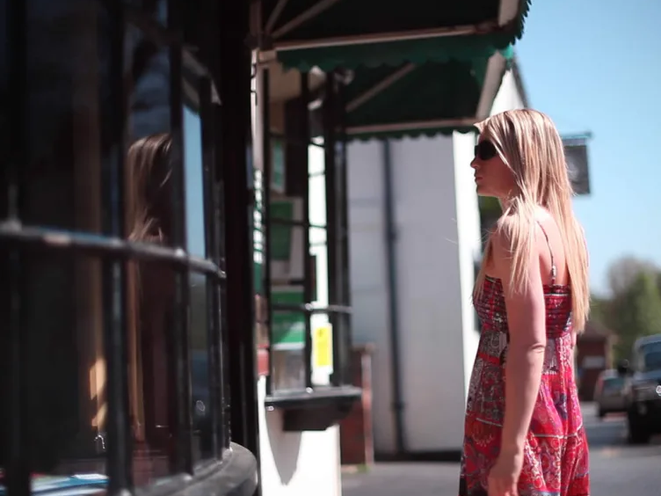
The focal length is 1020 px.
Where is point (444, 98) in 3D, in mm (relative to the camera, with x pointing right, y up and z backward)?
(789, 1039, -7049)

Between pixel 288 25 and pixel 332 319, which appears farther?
pixel 332 319

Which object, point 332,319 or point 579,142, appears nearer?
point 332,319

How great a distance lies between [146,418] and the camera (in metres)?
2.95

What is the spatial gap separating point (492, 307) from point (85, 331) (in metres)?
1.17

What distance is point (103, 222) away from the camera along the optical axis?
2.49m

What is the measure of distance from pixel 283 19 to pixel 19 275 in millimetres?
3431

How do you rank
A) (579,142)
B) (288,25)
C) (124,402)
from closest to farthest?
(124,402) < (288,25) < (579,142)

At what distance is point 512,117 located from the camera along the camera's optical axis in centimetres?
290

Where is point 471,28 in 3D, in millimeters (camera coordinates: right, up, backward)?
(699, 1086, -5030)

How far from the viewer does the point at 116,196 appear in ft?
8.27

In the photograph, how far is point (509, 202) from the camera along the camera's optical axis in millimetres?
2883

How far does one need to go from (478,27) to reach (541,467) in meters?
2.85

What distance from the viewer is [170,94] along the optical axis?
2.91 m

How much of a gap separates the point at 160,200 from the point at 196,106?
47 centimetres

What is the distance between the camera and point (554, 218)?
2.91m

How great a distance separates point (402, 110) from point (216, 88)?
12.8 ft

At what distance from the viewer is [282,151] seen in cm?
623

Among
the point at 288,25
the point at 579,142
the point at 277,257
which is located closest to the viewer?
the point at 288,25

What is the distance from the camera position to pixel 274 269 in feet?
21.4

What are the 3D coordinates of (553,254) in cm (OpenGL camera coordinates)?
(62, -2, -284)

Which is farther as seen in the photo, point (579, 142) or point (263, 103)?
point (579, 142)

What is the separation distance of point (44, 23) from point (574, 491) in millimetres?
1888
